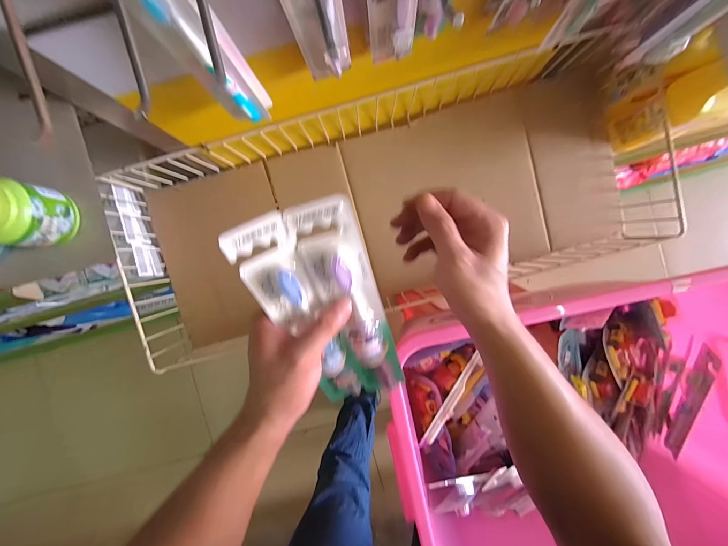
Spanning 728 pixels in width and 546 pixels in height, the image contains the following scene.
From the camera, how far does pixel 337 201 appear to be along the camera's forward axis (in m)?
0.21

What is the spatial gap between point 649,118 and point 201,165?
0.75m

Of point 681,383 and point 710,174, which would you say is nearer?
point 681,383

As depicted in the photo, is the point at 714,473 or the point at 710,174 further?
the point at 710,174

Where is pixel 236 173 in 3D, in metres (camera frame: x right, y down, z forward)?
(-0.245, -0.191, 0.596)

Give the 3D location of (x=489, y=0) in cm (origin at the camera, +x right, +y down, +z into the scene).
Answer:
(13.9, -30.2, 34.5)

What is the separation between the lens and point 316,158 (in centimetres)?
58.9

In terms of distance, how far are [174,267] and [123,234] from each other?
0.10m

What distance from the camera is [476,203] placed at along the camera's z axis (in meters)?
0.26

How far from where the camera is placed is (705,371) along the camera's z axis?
0.49 m

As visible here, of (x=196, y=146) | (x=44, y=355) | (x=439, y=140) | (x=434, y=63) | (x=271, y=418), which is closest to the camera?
(x=271, y=418)

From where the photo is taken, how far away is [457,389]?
0.54 meters

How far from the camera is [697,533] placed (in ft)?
1.75

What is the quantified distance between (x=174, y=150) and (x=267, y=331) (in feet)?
1.34

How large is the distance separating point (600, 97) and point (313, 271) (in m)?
0.64

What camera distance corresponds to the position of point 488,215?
252 mm

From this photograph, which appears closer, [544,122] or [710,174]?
[544,122]

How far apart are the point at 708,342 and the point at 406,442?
506 mm

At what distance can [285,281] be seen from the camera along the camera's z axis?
24.5 cm

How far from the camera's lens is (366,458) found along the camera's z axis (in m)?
0.84

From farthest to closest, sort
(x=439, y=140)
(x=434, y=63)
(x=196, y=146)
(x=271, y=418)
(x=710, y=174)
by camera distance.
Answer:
(x=710, y=174) → (x=439, y=140) → (x=196, y=146) → (x=434, y=63) → (x=271, y=418)

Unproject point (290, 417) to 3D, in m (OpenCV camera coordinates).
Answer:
(-0.061, 0.119, 0.256)

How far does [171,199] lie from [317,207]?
1.706 ft
